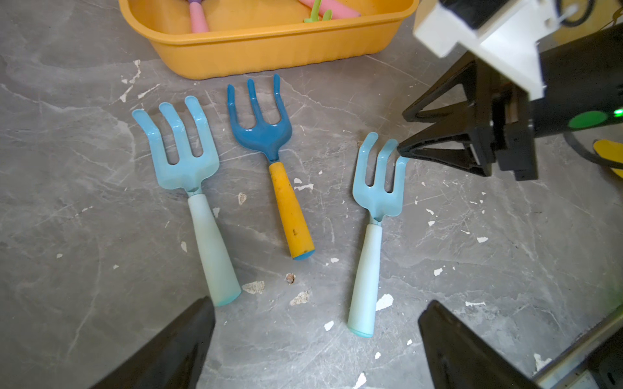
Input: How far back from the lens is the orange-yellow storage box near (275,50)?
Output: 10.4 inches.
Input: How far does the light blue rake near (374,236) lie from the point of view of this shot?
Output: 9.5 inches.
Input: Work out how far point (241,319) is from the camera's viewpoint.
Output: 8.2 inches.
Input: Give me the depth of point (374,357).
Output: 8.6 inches.
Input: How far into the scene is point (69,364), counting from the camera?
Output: 7.1 inches.
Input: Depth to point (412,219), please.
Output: 10.6 inches.
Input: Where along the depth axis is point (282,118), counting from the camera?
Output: 10.9 inches.
